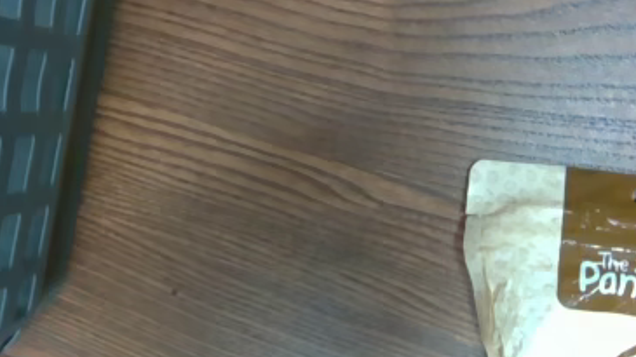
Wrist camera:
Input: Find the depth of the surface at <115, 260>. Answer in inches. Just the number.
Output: 12.9
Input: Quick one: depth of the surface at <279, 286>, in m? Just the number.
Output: 0.306
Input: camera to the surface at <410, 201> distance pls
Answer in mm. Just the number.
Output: 287
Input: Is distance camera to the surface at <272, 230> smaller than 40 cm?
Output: yes
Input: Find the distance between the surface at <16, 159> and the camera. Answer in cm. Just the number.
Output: 24.4
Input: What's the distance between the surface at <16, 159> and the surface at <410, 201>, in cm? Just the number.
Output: 18.2
